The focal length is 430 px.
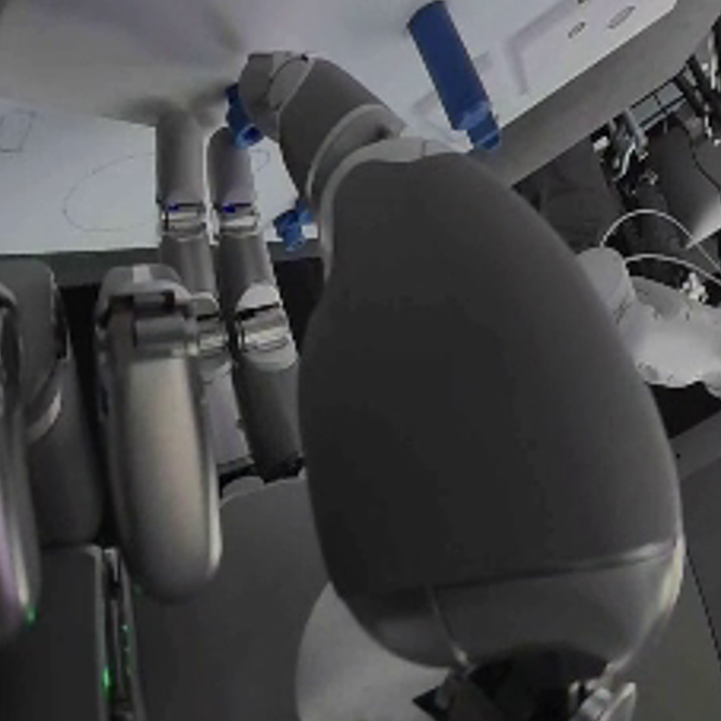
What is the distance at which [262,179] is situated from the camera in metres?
0.217

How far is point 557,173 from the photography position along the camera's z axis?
1.262 m

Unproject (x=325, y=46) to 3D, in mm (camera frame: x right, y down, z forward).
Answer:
(-11, -81, 119)

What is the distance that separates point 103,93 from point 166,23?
2.5 centimetres

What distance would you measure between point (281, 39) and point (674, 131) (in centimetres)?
185.1

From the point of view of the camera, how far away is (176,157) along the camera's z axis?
11.8 cm

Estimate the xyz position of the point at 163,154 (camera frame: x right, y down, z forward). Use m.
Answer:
(-0.063, -0.050, 0.118)

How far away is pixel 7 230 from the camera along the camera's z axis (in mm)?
137

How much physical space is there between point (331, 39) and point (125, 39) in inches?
2.64

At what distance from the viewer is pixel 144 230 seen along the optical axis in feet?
0.665

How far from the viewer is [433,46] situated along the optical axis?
12.5cm

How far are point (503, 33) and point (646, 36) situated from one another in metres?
0.278

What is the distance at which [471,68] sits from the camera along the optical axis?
4.93 inches

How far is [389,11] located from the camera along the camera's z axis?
0.117 meters

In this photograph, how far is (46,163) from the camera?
0.384 ft

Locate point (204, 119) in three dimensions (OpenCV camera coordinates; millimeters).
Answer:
(-54, -65, 128)
